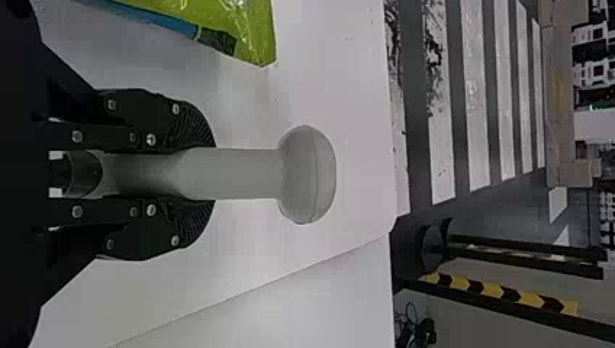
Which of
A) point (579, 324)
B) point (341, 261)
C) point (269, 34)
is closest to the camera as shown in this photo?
point (269, 34)

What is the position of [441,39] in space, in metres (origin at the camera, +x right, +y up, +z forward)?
(0.987, 1.016, 2.392)

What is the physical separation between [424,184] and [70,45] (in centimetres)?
215.4

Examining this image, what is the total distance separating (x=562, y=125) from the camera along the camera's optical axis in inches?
220.47

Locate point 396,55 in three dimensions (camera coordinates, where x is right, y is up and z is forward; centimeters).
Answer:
(51.6, 71.7, 192.5)

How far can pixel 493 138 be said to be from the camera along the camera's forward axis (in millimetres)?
3227

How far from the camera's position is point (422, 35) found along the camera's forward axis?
2.18 meters

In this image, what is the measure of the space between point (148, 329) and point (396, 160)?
1.80 meters

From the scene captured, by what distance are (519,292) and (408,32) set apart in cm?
170.4

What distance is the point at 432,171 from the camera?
2.24 meters

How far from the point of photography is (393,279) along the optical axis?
1.44m

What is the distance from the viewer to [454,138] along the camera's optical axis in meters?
2.53

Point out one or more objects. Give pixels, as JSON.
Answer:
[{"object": "scanner", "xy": [308, 174]}]

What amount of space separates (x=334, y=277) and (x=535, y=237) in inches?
209.73

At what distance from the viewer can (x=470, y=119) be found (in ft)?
9.10

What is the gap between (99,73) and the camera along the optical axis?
0.710 feet

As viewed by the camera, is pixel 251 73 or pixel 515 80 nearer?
pixel 251 73

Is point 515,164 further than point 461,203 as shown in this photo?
Yes
